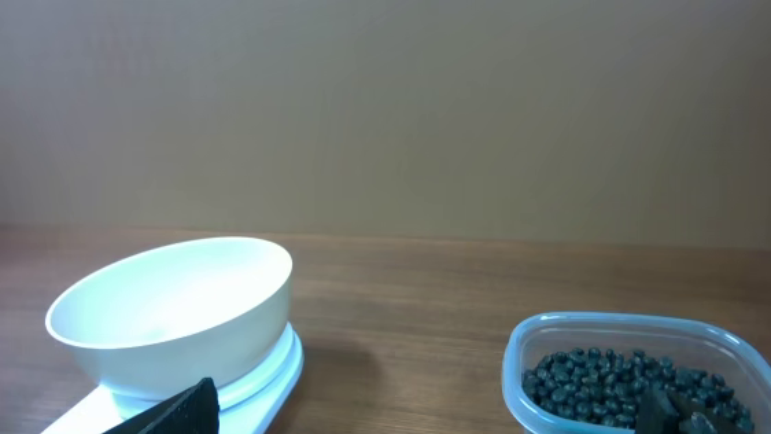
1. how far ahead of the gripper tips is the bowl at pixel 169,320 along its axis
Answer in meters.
about 0.26 m
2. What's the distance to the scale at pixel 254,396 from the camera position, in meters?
about 0.33 m
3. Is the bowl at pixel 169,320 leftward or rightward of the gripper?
left
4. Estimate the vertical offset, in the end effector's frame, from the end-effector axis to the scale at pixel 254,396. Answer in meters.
0.17 m down
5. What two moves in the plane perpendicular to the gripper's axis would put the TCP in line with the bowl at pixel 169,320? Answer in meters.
0.24 m left; 0.15 m down
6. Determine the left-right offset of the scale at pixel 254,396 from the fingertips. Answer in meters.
0.14 m left
